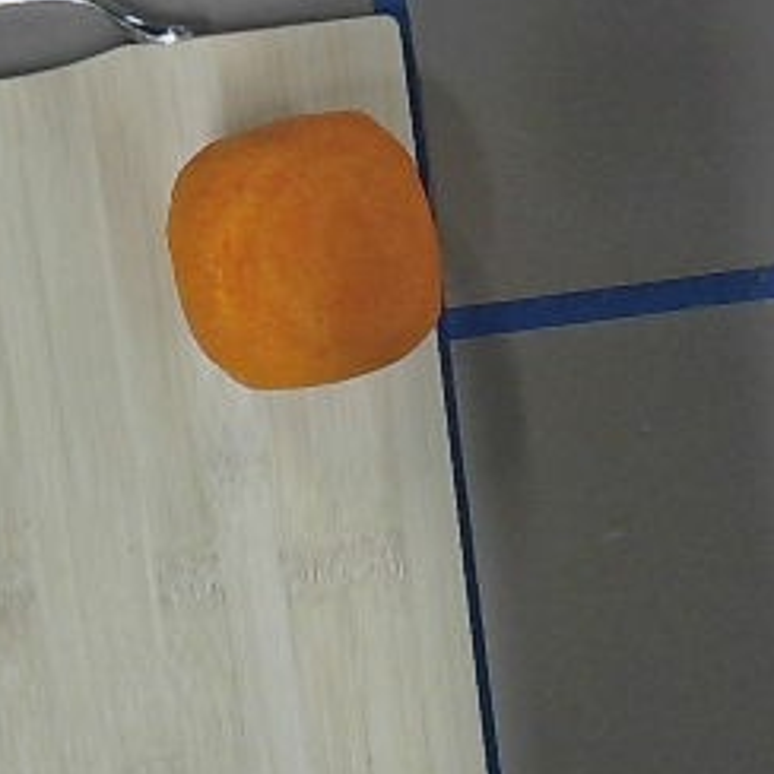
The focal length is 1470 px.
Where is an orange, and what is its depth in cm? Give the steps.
Position in the image: (299, 217)
Edges: (267, 124), (340, 380)
Size in pixels = √((340 - 267)² + (380 - 124)²) = 266 px
True size ≈ 6.9 cm
Distance = focal length × true size / size in pixels = 1470 × 6.9 / 266 = 38.1 cm
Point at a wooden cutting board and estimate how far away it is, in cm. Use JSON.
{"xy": [11, 569], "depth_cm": 44.9}
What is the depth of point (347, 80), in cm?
42.3
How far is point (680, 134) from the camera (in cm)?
43.6
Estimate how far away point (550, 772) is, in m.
0.473
